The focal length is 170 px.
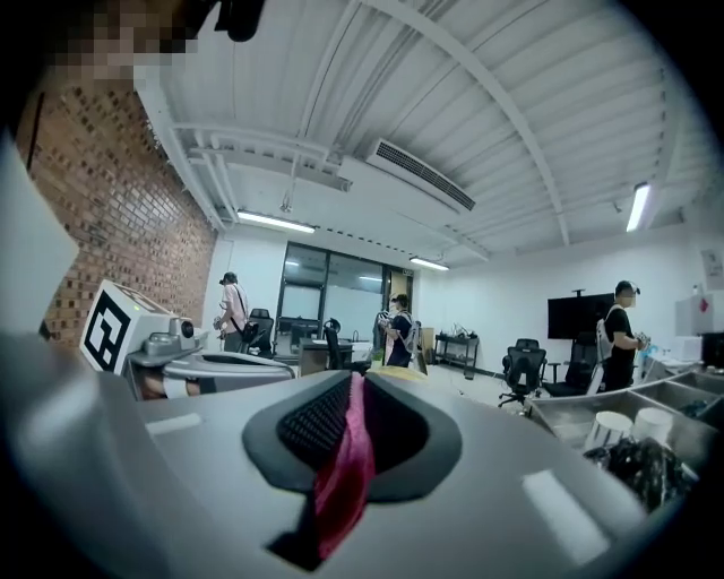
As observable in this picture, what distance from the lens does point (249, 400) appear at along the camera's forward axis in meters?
0.055

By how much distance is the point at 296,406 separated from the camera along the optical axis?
2.29 inches
